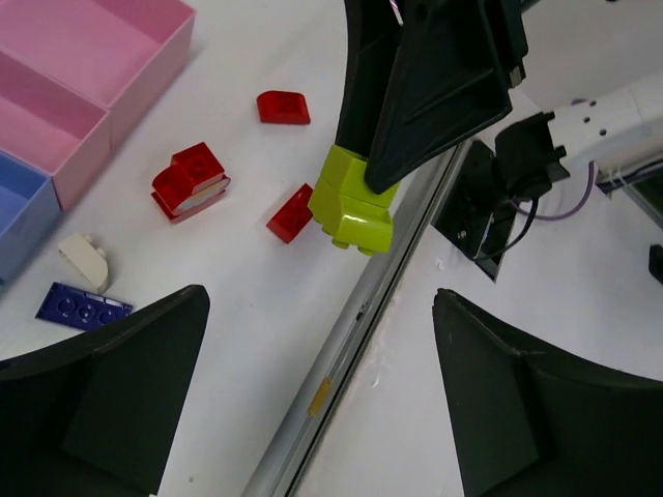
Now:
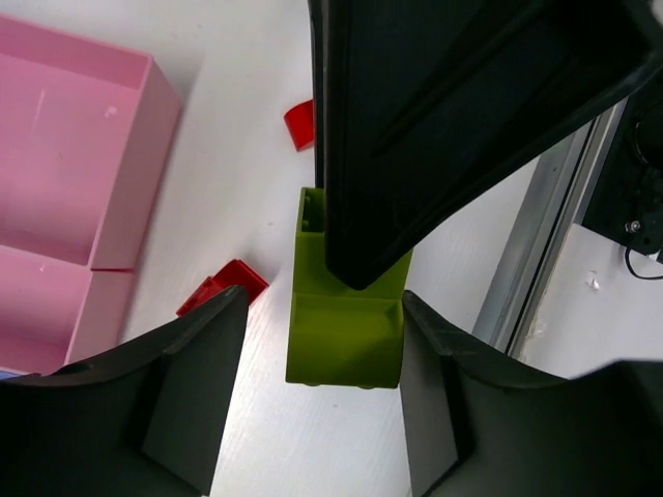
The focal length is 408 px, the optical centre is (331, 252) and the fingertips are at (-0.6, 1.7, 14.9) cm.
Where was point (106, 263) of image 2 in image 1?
[113, 117]
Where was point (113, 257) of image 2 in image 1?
[116, 119]
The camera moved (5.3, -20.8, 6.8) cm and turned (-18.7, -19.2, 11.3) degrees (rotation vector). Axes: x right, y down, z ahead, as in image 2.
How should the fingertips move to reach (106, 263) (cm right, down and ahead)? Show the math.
In image 1: (113, 117)
Lens distortion: small
Corrected for the turn = (113, 117) rotated by (18.7, 19.2, -11.3) degrees = (213, 13)
Shift in y = 13 − 263 = -250 px
Pixels from centre = 13 − 252 = -239 px
Depth = (focal length × move down − pixels from centre × move ahead) ÷ shift = (408 × (-20.8) − (-239) × 6.8) ÷ (-250) = (-8486.4 − (-1625.2)) ÷ (-250) = -6861.2 ÷ (-250) = 27.4 cm
Right of the camera ≈ -15.3 cm
Down from the camera ≈ 0.8 cm
From the fingertips = (right, down, depth) − fingertips = (-15.3, 0.8, 27.4) − (-0.6, 1.7, 14.9) = (-14.7, -0.9, 12.5) cm
If I closed now, would that point be between the fingertips? no
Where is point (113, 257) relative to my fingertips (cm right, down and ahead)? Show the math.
In image 1: (116, 119)
Lens distortion: small
Corrected for the turn = (116, 119) rotated by (18.7, 19.2, -11.3) degrees = (216, 14)
Shift in y = 14 − 257 = -243 px
Pixels from centre = 14 − 252 = -238 px
Depth = (focal length × move down − pixels from centre × move ahead) ÷ shift = (408 × (-20.8) − (-238) × 6.8) ÷ (-243) = (-8486.4 − (-1618.4)) ÷ (-243) = -6868 ÷ (-243) = 28.3 cm
Right of the camera ≈ -15.3 cm
Down from the camera ≈ 0.4 cm
From the fingertips = (right, down, depth) − fingertips = (-15.3, 0.4, 28.3) − (-0.6, 1.7, 14.9) = (-14.7, -1.3, 13.4) cm
If I closed now, would that point be between the fingertips? no
